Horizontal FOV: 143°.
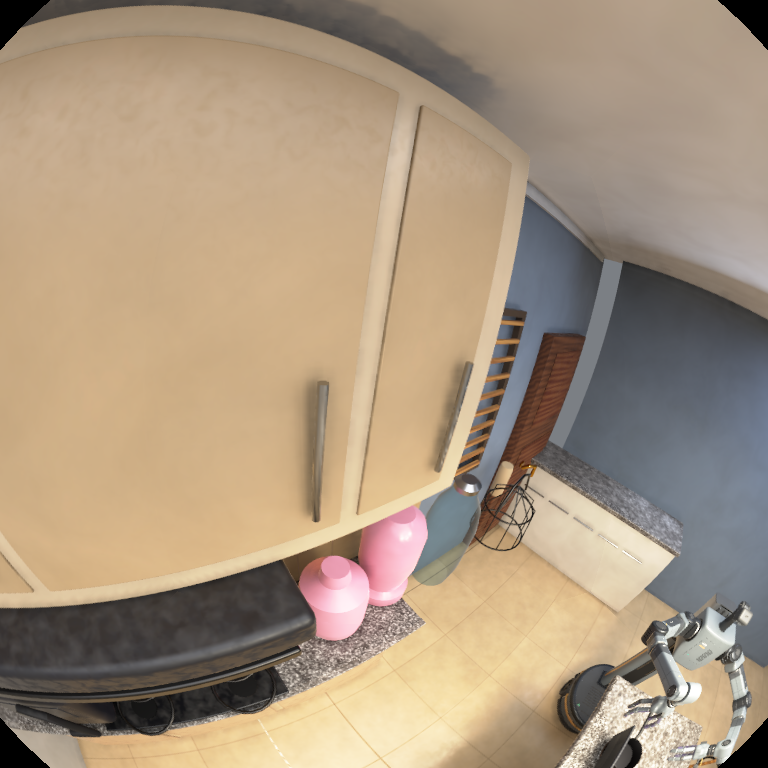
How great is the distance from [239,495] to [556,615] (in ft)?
9.63

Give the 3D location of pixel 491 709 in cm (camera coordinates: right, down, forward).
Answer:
(74.1, 224.2, 115.0)

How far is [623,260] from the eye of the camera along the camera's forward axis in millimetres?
2054

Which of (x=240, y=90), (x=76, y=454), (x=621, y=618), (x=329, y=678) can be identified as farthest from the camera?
(x=621, y=618)

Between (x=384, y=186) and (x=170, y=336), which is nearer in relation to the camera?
(x=170, y=336)

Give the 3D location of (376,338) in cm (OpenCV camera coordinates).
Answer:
(-1.3, -8.1, 54.2)

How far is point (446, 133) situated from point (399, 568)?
1.34 m

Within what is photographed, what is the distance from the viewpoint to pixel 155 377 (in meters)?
0.33

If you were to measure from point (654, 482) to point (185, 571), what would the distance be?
11.221ft

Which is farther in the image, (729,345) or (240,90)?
(729,345)

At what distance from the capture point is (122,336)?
0.917 feet

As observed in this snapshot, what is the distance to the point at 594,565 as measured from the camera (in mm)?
2043

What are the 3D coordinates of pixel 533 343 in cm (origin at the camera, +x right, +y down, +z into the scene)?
(98.0, -26.5, 183.6)

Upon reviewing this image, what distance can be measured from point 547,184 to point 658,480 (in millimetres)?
2752

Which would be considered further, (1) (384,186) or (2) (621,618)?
(2) (621,618)

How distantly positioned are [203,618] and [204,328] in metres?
0.59

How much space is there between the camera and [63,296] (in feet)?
0.68

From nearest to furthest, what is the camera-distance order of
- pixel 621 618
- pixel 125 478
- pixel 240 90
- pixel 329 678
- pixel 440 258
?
pixel 240 90 → pixel 125 478 → pixel 440 258 → pixel 329 678 → pixel 621 618

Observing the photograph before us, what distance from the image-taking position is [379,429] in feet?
2.08

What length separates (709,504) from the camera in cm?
150.1

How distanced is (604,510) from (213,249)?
9.798ft

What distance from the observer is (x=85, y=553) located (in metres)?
0.30

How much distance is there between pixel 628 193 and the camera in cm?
80.9
